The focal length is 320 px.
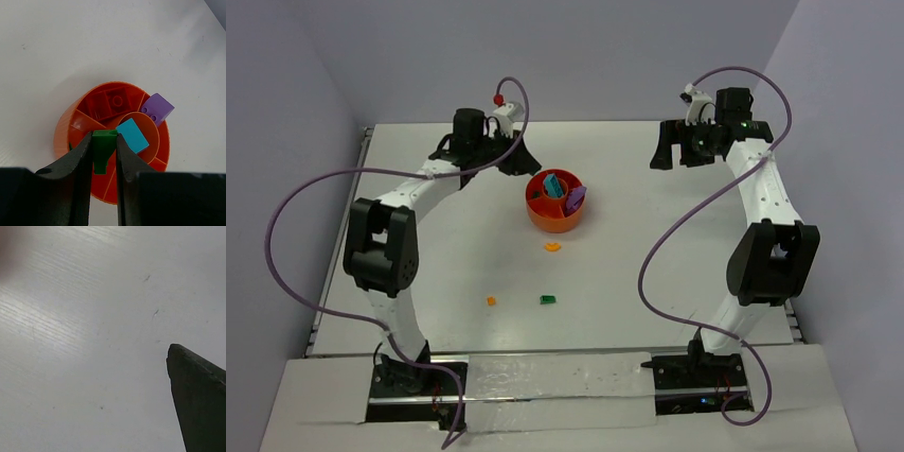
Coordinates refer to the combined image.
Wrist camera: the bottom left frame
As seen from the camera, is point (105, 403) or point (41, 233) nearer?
point (41, 233)

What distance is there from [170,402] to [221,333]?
8.8cm

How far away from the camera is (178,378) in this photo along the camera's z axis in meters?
0.136

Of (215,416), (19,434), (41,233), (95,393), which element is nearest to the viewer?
(215,416)

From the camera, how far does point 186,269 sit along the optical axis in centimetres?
31.3

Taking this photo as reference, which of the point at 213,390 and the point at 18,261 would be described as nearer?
the point at 213,390

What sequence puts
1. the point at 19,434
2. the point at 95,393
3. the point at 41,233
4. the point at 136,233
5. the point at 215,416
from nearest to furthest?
the point at 215,416
the point at 136,233
the point at 41,233
the point at 95,393
the point at 19,434

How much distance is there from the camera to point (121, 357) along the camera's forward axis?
347 millimetres

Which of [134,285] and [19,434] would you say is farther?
[19,434]

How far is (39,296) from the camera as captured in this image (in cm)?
35.3

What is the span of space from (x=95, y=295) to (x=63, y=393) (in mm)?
120

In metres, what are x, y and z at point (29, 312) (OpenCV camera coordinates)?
(-0.097, -0.031, 0.360)

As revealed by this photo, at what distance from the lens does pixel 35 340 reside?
36.5 cm

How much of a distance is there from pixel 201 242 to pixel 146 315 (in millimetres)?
88

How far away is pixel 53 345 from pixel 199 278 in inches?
6.82

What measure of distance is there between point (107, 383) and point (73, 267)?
13.2 centimetres

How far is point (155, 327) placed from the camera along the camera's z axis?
0.332m

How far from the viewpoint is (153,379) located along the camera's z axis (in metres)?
0.344

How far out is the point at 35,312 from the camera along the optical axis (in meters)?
0.358

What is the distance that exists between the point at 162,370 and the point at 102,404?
0.256 feet

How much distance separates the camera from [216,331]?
1.050 ft

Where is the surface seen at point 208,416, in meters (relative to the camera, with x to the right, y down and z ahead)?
(0.029, 0.024, 0.103)

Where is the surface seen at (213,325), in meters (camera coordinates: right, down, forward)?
(0.097, -0.014, 0.319)
